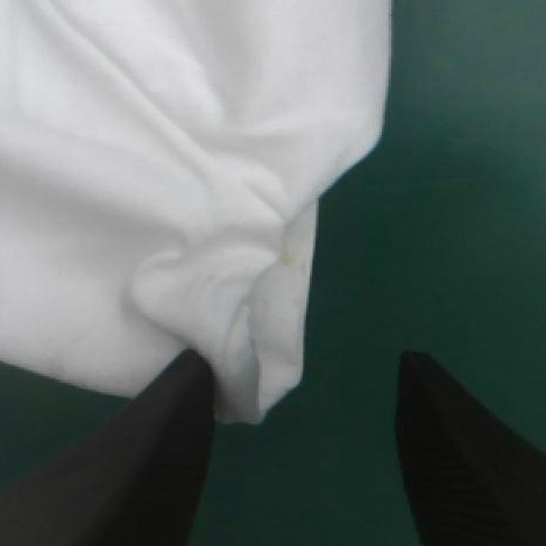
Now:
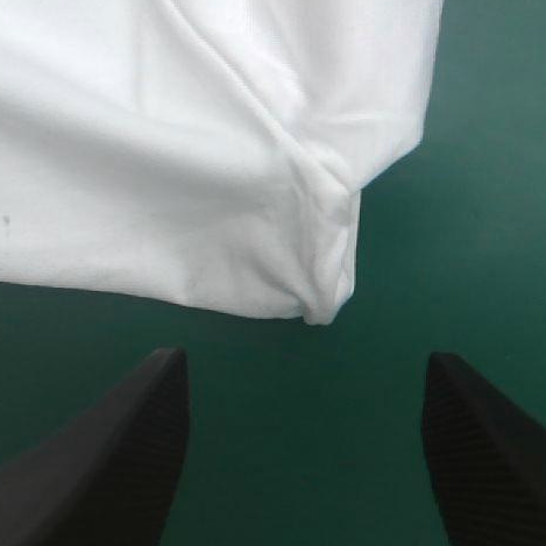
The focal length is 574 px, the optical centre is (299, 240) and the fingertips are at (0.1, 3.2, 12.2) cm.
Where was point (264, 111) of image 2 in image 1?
[164, 118]
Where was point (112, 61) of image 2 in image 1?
out of view
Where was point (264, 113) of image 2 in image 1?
[164, 121]
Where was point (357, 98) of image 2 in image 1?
[284, 96]
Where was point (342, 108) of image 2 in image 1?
[265, 111]
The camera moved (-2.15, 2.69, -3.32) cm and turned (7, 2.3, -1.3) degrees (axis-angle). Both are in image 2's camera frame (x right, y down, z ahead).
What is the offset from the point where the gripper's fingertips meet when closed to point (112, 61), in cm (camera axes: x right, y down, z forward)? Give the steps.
In image 1: out of view, so can't triangulate
Depth by eye ≈ 18.0 cm
Right of the camera = (x - centre x) × depth / focal length = (112 - 299) × 18.0 / 574 = -5.9 cm
Down from the camera = (y - centre y) × depth / focal length = (61 - 240) × 18.0 / 574 = -5.6 cm
From the fingertips = (right, down, depth) - fingertips = (-5.9, -5.6, 18.0) - (0.1, 3.2, 12.2) = (-6.0, -8.8, 5.8) cm
Would closing now pinch that exact spot? no
